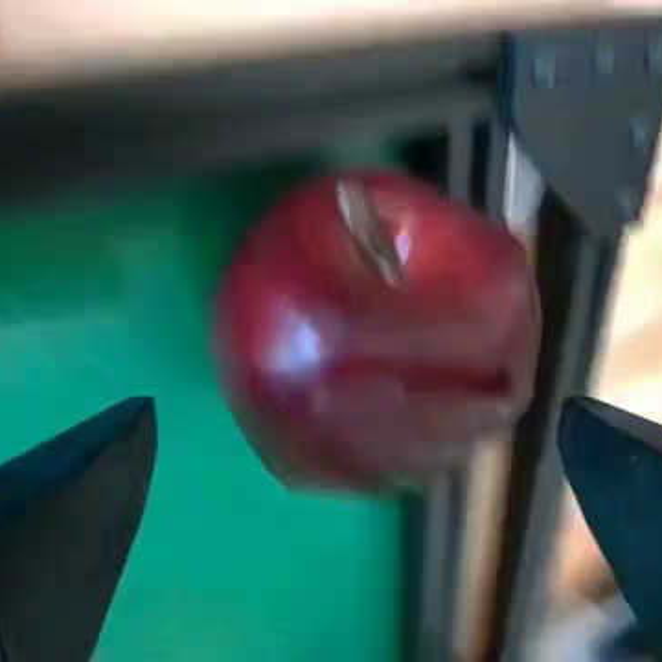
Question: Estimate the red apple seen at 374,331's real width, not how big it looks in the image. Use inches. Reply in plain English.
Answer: The real-world width of the red apple seen at 374,331 is close to 3 in.

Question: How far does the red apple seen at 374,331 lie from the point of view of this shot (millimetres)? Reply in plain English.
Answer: The red apple seen at 374,331 sits 114 mm from the camera.

